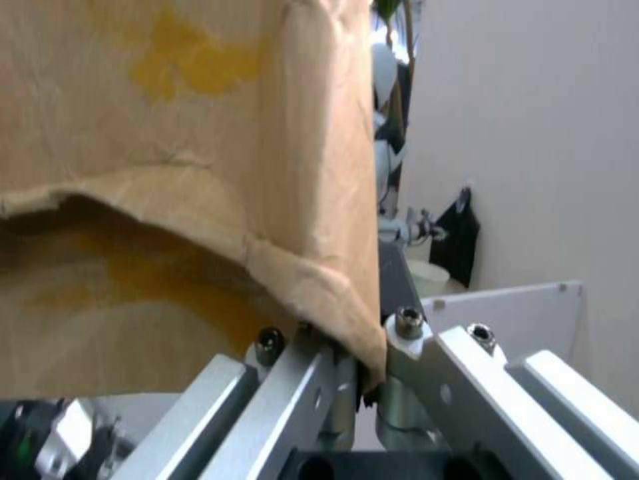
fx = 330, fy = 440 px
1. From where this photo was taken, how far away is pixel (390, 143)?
About 1283 mm.
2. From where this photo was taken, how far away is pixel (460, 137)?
About 1831 mm.
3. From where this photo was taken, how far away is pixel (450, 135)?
About 1887 mm.
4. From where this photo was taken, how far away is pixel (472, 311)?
About 983 mm.
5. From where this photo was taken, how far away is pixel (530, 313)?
About 1146 mm.
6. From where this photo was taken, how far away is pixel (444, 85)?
About 1921 mm.
